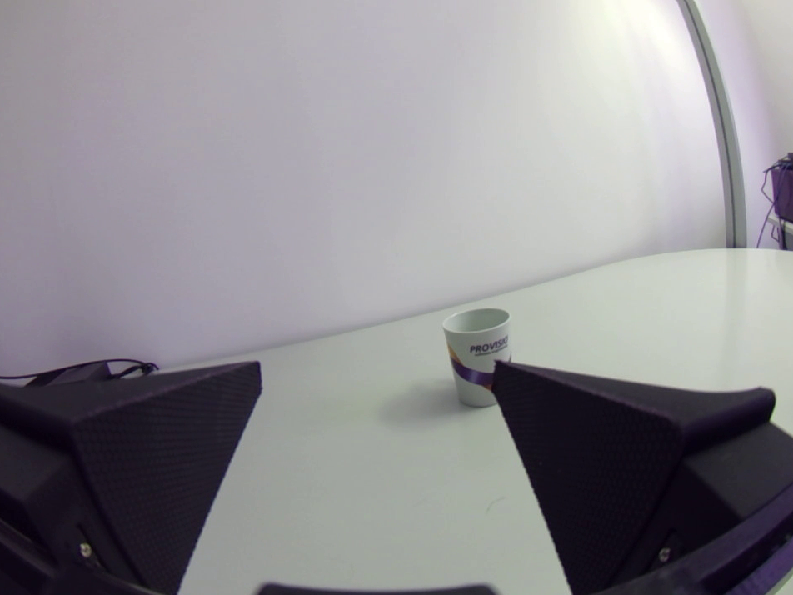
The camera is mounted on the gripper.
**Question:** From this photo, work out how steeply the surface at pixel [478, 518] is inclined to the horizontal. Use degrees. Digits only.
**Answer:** 0

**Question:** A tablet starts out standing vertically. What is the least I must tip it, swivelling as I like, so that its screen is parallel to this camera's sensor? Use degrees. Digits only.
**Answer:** 14

